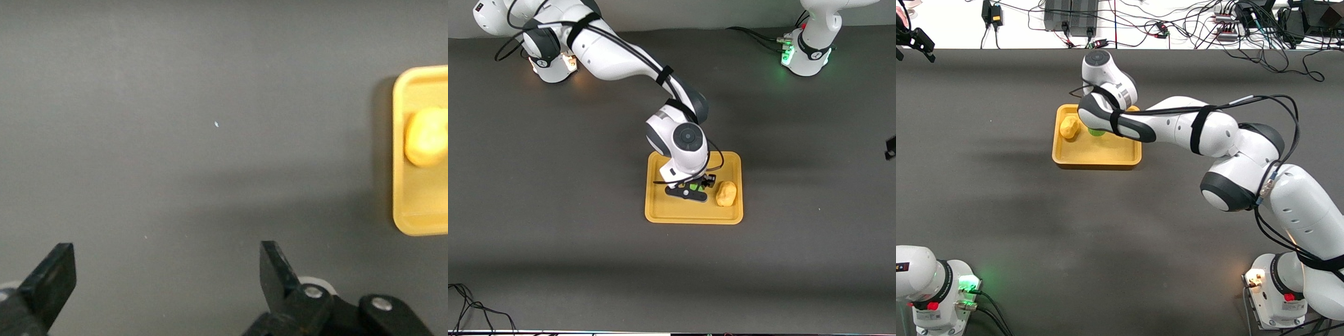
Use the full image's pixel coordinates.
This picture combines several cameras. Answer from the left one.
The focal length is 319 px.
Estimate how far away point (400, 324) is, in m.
0.089
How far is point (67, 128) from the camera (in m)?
0.509
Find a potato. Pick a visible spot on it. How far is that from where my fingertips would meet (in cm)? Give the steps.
Where the fingertips would meet: pixel (168, 262), depth ≈ 16.4 cm
Potato: pixel (425, 136), depth ≈ 46.8 cm
Forward = object depth - fingertip depth = 46.8 - 16.4 = 30.4 cm
Right of the fingertips ≈ 36.3 cm
Down from the fingertips ≈ -7.2 cm
Total distance = sqrt(forward^2 + right^2 + down^2) = sqrt(30.4^2 + 36.3^2 + (-7.2)^2) = 47.9 cm
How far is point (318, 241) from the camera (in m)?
0.534
